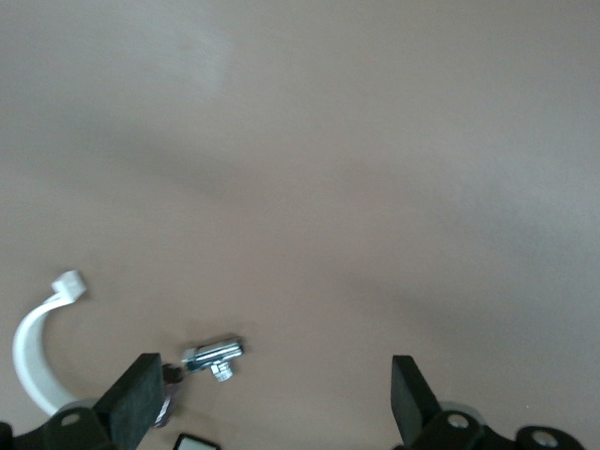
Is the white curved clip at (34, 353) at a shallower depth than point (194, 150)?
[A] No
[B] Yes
[A] No
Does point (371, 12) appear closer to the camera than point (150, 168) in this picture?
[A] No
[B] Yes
[B] Yes
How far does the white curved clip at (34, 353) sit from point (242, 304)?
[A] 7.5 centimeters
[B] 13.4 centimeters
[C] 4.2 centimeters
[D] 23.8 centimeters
[D] 23.8 centimeters
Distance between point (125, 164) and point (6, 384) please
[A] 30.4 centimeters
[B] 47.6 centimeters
[A] 30.4 centimeters
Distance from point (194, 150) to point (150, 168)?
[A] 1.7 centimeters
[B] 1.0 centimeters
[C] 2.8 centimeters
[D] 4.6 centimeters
[D] 4.6 centimeters
